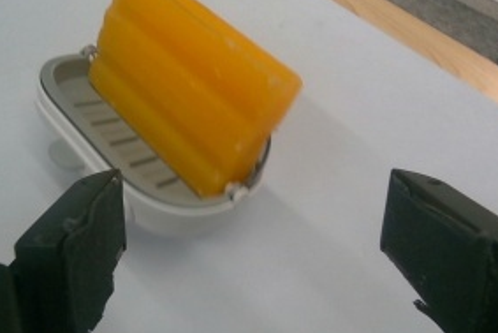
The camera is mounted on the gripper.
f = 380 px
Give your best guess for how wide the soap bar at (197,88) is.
7 centimetres or so.
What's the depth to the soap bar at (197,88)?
18 centimetres.
